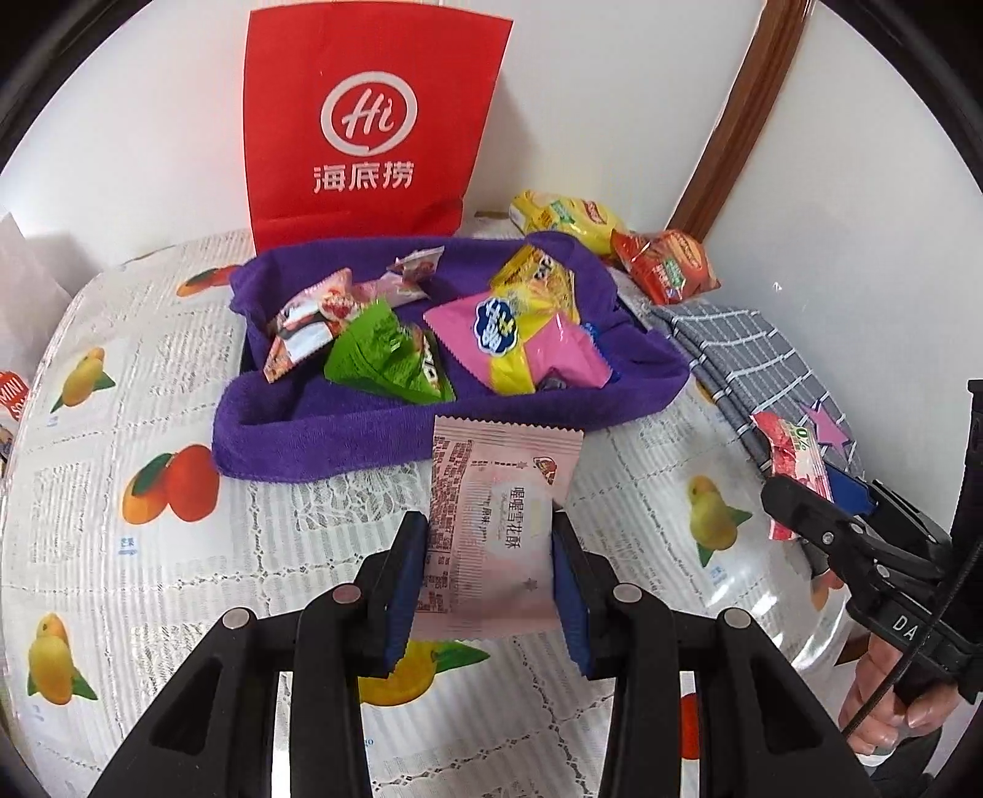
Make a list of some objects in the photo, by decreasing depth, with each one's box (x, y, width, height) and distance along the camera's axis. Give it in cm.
- yellow snack bag: [509, 190, 116, 66], 44.2 cm
- red snack bag: [611, 230, 109, 75], 41.2 cm
- gray plaid cloth: [611, 269, 252, 209], 35.1 cm
- yellow snack bag: [489, 244, 92, 80], 30.4 cm
- pink yellow snack bag: [424, 245, 188, 150], 23.4 cm
- green snack bag: [324, 301, 132, 103], 21.1 cm
- purple towel: [213, 233, 476, 249], 18.1 cm

